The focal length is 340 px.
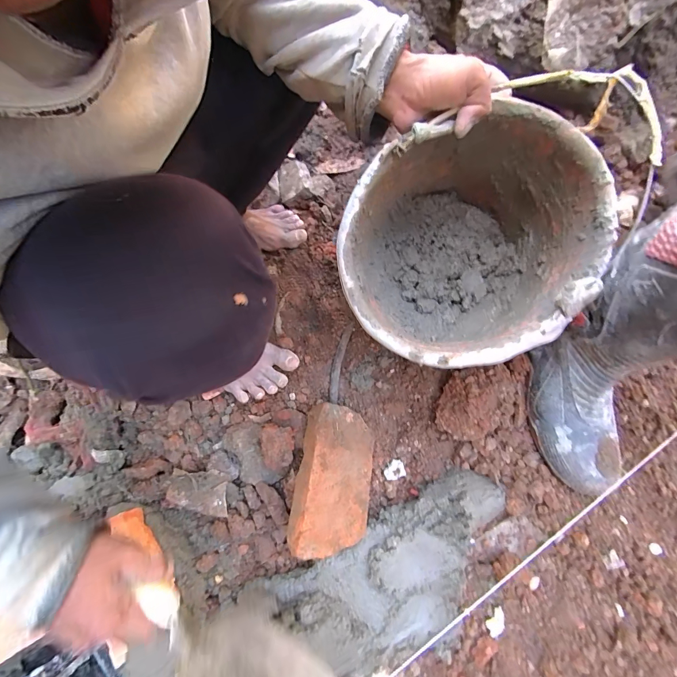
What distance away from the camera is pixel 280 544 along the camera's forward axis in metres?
0.475

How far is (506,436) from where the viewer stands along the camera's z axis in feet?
1.602

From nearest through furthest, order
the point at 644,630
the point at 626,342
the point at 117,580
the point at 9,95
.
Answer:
the point at 9,95
the point at 117,580
the point at 626,342
the point at 644,630

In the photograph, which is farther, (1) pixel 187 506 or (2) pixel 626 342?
(1) pixel 187 506

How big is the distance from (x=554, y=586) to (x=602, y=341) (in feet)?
1.147

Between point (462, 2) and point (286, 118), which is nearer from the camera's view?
point (286, 118)

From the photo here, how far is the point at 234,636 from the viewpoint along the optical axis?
325 millimetres

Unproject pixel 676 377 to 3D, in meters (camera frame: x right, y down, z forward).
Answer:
(0.500, 0.060, 0.491)

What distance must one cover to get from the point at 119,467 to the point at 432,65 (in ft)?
2.064

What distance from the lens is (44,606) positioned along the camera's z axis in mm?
257

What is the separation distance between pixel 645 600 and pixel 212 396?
66.5 cm

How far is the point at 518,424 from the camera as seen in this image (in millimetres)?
501

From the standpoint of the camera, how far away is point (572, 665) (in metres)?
0.409

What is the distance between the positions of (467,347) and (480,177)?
0.758 ft

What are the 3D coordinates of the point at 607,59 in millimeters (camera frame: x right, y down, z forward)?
(386, -396, 504)

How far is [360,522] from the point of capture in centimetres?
44.5

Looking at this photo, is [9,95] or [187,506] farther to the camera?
[187,506]

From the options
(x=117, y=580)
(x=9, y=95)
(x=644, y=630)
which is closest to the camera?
(x=9, y=95)

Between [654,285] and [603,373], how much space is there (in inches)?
6.12

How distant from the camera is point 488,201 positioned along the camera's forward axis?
1.572ft

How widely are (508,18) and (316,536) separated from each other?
2.485 feet

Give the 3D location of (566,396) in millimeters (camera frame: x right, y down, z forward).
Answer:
(314, 81, 457)

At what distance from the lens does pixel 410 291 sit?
0.497 metres
